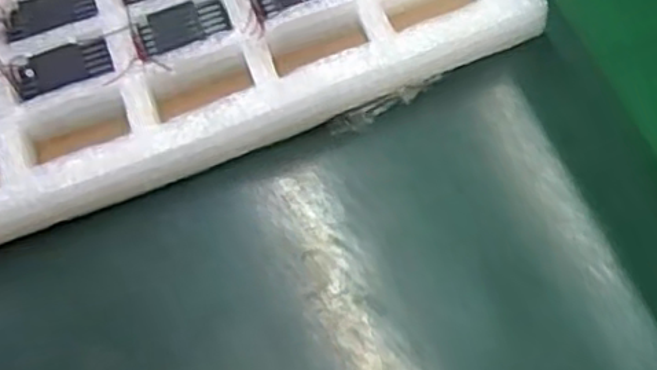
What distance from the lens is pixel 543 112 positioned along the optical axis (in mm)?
355

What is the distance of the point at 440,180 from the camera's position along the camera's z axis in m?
0.346

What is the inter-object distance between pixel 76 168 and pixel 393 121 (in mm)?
133

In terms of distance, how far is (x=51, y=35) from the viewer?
1.242 ft

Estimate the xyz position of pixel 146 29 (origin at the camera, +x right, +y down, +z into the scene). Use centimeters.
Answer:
(-8.1, -7.1, 37.8)

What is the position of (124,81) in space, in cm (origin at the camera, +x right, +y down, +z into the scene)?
(-8.6, -4.5, 36.0)

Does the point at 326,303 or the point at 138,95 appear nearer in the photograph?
the point at 326,303

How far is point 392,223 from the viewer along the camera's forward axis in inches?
13.55

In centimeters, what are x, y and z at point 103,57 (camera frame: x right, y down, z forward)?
(-9.7, -5.7, 37.2)

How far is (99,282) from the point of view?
1.155 ft

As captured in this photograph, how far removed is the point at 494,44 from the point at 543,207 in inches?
3.04

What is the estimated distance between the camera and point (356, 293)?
0.332 m

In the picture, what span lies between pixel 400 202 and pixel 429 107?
0.048 meters

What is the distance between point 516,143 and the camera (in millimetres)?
347

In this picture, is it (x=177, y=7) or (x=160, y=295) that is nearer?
(x=160, y=295)

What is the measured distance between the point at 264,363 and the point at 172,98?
129mm

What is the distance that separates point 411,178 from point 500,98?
0.056 meters

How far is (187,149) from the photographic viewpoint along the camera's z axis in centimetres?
34.7

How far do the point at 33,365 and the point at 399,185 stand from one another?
0.523ft

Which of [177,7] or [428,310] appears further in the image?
[177,7]

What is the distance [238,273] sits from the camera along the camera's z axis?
1.124 ft
